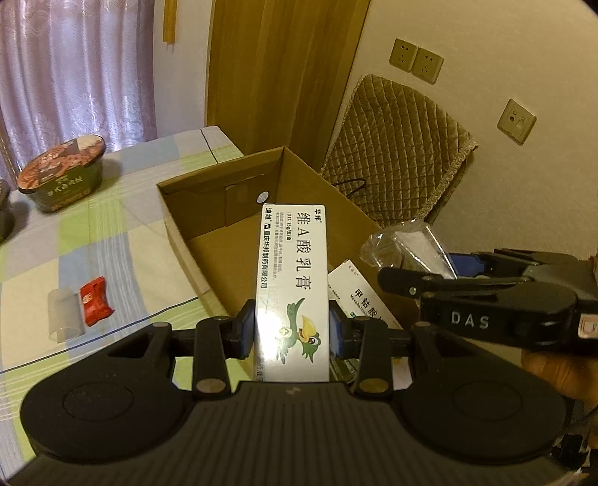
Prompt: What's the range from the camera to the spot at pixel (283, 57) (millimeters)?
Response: Roughly 643 mm.

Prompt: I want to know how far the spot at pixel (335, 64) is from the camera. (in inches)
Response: Roughly 30.0 in.

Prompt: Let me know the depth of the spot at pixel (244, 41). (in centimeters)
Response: About 54.7 cm.

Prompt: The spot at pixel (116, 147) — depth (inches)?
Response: Roughly 47.1 in from the viewpoint.

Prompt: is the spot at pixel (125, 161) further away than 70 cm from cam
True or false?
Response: False

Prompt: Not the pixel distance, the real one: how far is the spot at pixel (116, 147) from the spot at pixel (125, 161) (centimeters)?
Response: The distance is about 95.2 cm.

